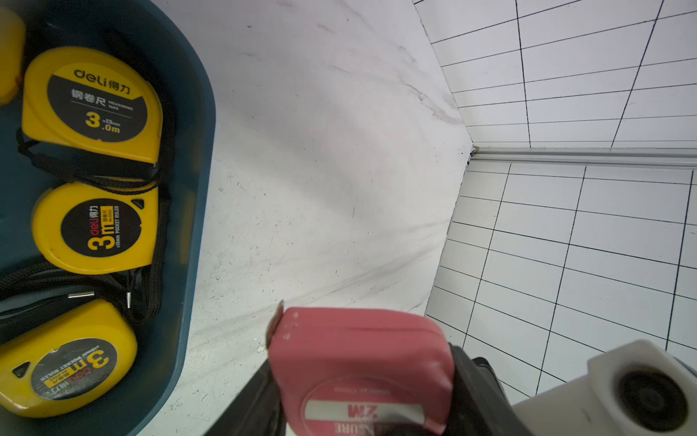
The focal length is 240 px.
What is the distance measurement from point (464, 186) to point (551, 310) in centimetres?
37.7

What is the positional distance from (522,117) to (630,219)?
0.32 metres

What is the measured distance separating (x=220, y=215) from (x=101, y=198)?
84mm

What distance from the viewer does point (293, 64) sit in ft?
0.83

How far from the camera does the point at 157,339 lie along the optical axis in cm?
17.6

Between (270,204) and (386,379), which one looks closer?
(386,379)

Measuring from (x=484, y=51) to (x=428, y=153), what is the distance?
0.19 meters

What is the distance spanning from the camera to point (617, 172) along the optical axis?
0.58m

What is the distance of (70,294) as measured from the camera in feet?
0.51

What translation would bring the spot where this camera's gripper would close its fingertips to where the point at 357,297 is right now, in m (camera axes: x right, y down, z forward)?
(0.000, 0.075, 0.318)

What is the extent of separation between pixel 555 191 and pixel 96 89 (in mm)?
829

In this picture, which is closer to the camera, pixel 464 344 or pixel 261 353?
pixel 261 353

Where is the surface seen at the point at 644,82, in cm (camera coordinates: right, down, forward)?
(48.2, -21.4, 41.0)

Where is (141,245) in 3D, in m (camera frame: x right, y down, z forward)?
(-0.150, 0.017, 0.169)

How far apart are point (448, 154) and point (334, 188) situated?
380mm

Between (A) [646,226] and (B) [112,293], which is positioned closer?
(B) [112,293]

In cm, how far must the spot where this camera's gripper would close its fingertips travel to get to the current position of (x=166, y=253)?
16.5

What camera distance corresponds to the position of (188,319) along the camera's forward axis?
0.536 feet

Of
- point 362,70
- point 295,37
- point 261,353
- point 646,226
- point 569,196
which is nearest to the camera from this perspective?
point 295,37

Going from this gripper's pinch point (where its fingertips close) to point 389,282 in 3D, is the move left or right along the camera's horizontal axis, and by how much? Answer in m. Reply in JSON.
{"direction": "right", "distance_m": 0.063}

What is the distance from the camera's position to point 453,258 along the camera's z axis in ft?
2.42

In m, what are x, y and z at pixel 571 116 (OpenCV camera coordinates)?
(0.462, -0.207, 0.529)

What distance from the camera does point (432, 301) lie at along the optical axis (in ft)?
2.43

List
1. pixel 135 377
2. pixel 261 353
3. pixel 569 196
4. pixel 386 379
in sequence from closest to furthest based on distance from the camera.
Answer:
pixel 386 379 < pixel 135 377 < pixel 261 353 < pixel 569 196

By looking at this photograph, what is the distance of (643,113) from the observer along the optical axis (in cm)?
46.4

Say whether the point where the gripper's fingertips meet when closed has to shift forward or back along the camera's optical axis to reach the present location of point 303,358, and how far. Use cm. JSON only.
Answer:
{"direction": "back", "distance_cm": 2.4}

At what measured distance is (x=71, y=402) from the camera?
0.495 ft
